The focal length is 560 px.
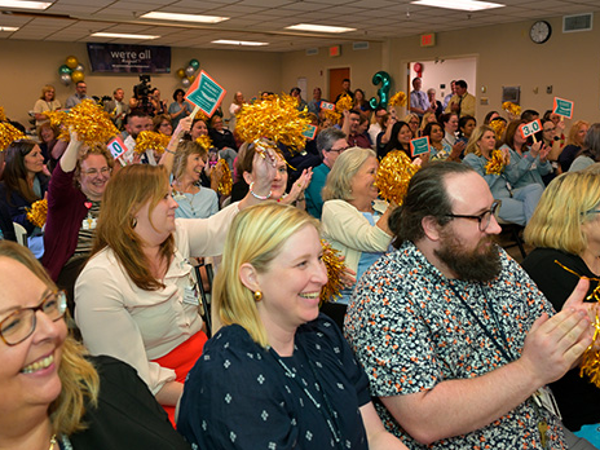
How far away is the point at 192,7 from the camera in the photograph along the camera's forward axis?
8.89 metres

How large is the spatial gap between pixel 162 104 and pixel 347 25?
511 cm

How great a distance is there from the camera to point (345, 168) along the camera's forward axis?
3.28m

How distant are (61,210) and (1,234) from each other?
0.41 m

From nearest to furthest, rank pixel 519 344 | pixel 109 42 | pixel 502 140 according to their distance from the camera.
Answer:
pixel 519 344 < pixel 502 140 < pixel 109 42

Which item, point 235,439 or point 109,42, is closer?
point 235,439

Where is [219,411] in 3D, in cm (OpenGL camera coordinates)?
(-19, -45, -135)

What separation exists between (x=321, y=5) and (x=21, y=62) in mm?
8832

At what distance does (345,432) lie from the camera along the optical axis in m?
1.49

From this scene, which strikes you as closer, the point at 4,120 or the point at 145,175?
the point at 145,175

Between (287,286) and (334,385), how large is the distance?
0.30 metres

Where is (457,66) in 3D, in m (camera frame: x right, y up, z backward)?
(4.21, 4.24, -15.17)

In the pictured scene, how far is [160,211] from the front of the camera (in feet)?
7.12

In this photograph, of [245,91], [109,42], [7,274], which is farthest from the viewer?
[245,91]

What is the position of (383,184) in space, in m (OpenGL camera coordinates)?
(0.45, 0.22, -3.03)

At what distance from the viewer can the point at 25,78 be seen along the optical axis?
45.9 feet

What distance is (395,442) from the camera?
5.26ft

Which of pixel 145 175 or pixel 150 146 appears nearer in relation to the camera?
pixel 145 175

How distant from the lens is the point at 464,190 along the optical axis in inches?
73.8

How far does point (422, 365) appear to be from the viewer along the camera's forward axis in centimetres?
163

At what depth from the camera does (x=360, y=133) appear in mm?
8716

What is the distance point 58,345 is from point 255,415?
0.48m

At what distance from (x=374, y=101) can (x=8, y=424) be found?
13.1 meters
